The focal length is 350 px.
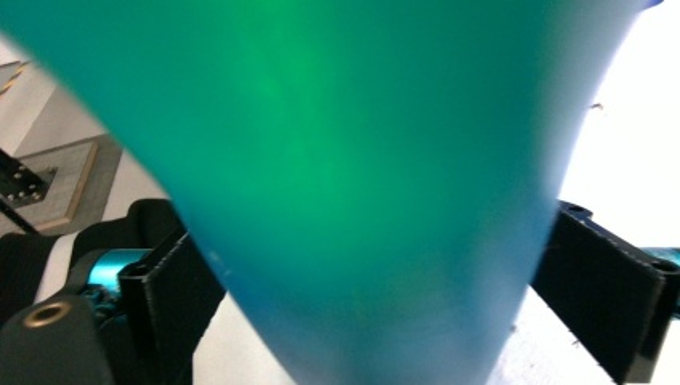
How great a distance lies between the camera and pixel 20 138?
150.1cm

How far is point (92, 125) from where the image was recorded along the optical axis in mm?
1485

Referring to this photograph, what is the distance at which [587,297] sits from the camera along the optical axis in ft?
0.235

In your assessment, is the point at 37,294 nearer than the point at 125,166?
Yes

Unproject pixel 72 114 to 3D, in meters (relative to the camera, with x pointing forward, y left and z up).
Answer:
(1.570, 1.211, 0.351)

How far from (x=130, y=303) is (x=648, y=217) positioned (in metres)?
0.209

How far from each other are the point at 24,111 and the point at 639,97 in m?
2.255

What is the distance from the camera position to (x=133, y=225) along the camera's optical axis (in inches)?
11.48

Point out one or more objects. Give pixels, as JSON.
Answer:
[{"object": "bottle", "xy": [345, 161]}]

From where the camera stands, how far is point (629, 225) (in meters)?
0.162

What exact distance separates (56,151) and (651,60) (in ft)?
5.772

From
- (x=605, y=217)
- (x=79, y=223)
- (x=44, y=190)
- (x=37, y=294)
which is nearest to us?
(x=605, y=217)

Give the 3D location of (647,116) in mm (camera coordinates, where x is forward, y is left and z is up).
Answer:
(204, -181, 45)

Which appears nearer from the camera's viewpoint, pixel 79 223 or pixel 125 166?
pixel 79 223

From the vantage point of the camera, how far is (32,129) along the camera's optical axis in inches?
60.58

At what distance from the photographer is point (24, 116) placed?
64.19 inches

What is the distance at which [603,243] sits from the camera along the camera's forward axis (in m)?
0.067

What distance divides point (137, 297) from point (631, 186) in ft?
0.713
